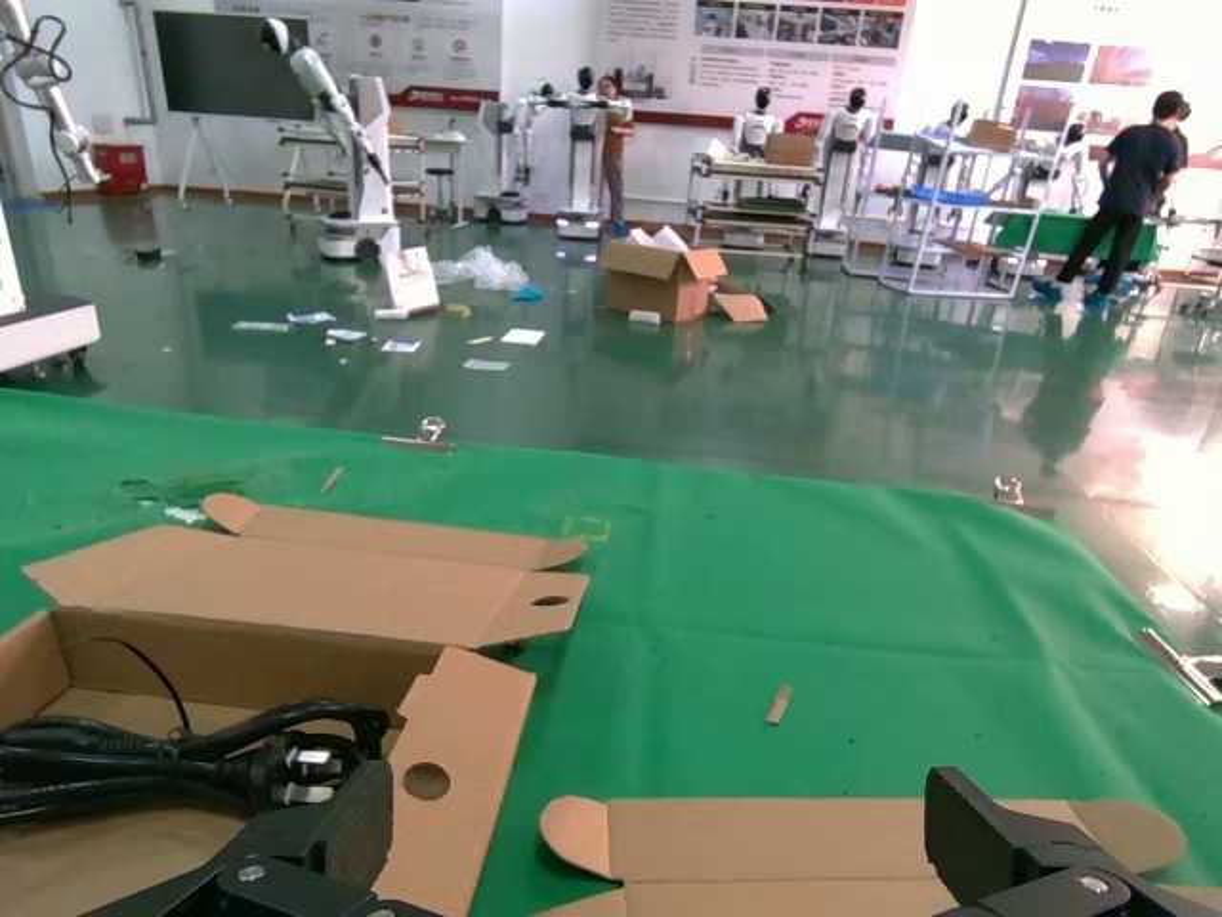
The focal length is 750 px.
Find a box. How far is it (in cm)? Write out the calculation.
Location: (652, 277)
Edge pixels: (607, 277), (710, 288)
Apparent size = √((710 - 607)² + (288 - 277)²) = 104 px
Actual size ≈ 57.0 cm
Depth = focal length · actual size / apparent size = 750 · 57.0 / 104 = 411.1 cm
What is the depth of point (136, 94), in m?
5.383
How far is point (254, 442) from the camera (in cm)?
72.8
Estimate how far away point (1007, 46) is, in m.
4.900
